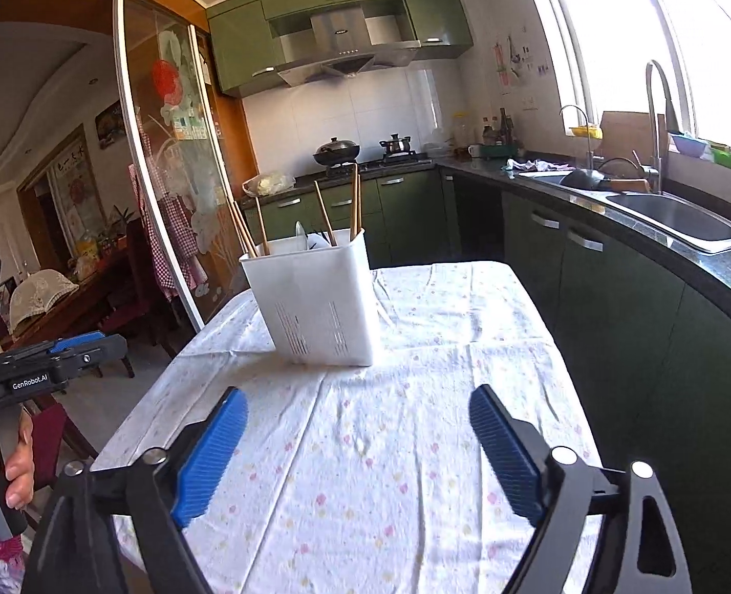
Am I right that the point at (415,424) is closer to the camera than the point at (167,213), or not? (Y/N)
Y
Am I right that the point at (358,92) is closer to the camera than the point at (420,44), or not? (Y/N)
N
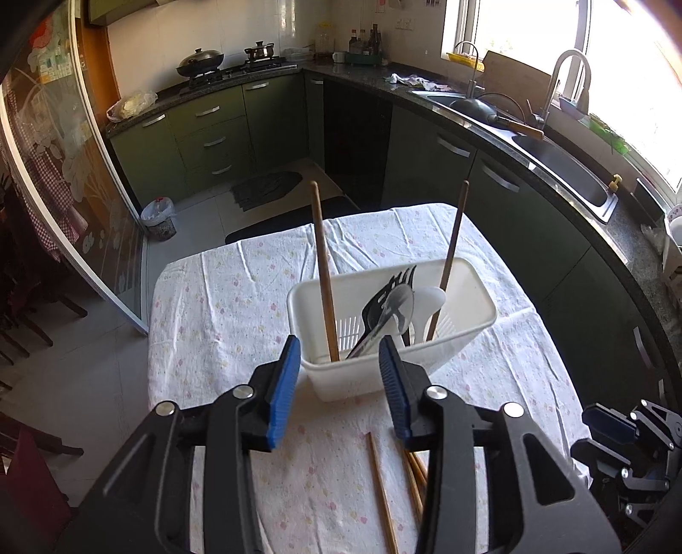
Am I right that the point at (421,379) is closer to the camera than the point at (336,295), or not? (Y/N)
Y
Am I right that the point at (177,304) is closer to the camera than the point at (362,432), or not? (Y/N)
N
